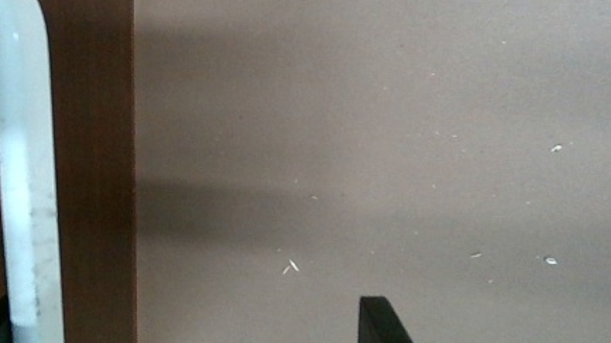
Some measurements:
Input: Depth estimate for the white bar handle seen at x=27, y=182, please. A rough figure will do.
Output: about 12 cm
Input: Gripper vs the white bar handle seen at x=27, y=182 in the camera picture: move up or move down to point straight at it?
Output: up
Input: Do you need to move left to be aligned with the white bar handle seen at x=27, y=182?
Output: yes
